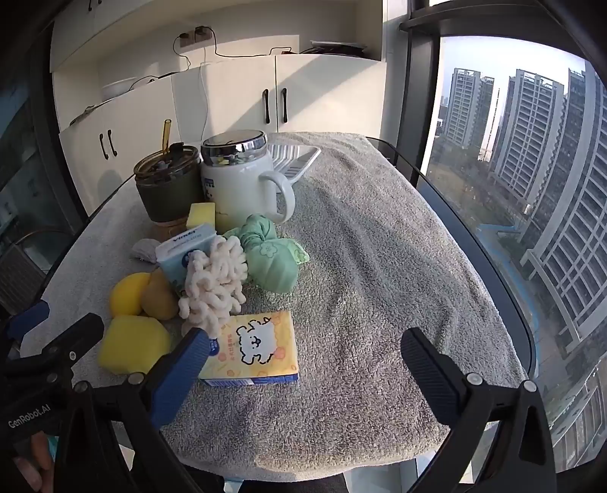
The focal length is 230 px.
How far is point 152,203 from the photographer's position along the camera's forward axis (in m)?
0.223

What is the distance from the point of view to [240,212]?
0.816 ft

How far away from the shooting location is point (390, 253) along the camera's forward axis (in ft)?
0.868

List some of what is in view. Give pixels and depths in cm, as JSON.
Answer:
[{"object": "yellow tissue pack", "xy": [256, 349], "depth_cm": 15.6}, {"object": "blue tissue pack", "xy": [182, 247], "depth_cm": 16.0}, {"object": "white tray", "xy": [292, 159], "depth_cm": 46.6}]

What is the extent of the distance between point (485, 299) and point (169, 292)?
0.332 m

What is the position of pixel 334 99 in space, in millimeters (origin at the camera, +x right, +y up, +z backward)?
(103, 565, -655)

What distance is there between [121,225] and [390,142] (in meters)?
0.887

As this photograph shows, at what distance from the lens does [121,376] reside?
147 mm

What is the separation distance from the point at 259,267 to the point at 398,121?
2.757 ft

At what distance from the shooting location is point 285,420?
140mm

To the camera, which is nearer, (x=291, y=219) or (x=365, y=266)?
(x=365, y=266)

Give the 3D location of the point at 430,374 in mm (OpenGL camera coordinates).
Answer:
(50, -44, -75)

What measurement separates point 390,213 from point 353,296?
17.1 cm

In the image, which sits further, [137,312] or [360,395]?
[137,312]

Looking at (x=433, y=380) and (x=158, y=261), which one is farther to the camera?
(x=158, y=261)

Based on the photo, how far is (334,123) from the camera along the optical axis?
2.359ft

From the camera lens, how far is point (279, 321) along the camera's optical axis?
0.568ft

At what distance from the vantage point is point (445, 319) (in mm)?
195
